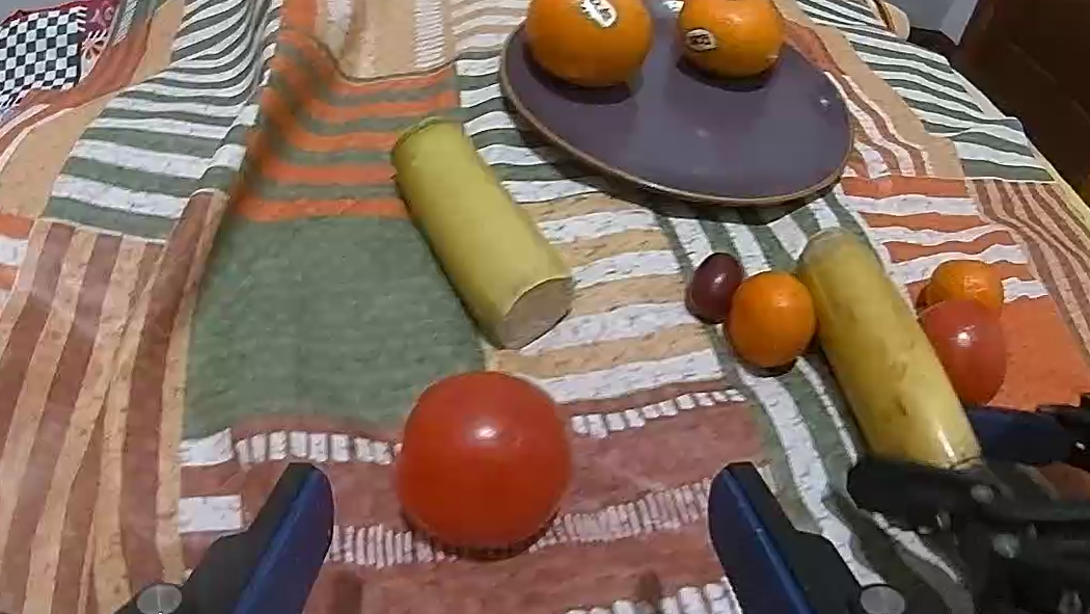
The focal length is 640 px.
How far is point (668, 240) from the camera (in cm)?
26.3
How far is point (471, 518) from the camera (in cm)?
15.6
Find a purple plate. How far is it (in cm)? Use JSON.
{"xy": [720, 136], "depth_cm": 30.9}
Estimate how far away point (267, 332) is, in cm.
21.6
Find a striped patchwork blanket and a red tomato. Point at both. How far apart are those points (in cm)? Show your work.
Striped patchwork blanket: at (316, 219), depth: about 25.5 cm
Red tomato: at (484, 463), depth: about 15.6 cm
Gap in the image plane: about 10.8 cm
Depth gap = 25.5 - 15.6 = 9.9 cm
Total distance = sqrt(gap in the image plane^2 + depth gap^2) = sqrt(10.8^2 + 9.9^2) = 14.7 cm
